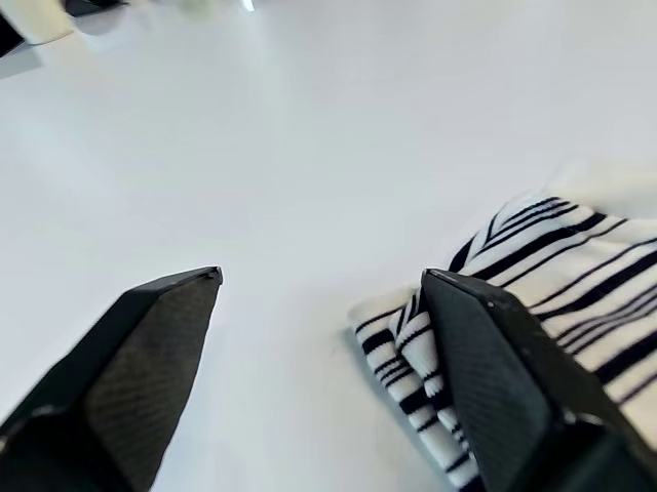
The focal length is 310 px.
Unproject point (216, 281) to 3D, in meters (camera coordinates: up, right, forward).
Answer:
(-0.006, -0.035, 0.094)

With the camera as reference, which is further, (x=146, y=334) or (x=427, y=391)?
(x=427, y=391)

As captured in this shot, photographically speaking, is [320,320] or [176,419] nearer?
[176,419]

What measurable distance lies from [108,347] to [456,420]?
0.271 feet

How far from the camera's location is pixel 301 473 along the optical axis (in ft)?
0.29

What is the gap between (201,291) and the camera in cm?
8.8

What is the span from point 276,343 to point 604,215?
125 mm

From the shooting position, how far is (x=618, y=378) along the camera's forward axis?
3.09 inches

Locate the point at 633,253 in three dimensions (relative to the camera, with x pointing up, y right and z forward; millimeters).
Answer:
(3, 96, 98)

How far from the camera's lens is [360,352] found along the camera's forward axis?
0.11m

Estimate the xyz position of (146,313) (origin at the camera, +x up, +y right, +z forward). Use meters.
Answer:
(-0.010, -0.038, 0.063)

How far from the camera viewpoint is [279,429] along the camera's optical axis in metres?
0.10

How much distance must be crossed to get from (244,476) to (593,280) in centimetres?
12.0

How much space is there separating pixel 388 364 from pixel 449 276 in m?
0.04

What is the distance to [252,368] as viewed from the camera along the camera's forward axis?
0.352ft

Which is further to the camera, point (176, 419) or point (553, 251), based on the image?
point (553, 251)

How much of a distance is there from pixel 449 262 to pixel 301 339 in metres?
0.06

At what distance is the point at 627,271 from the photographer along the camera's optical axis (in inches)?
3.76

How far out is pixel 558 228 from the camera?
110 mm

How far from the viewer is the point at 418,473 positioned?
8.5 centimetres

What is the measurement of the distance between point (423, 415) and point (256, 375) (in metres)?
0.06
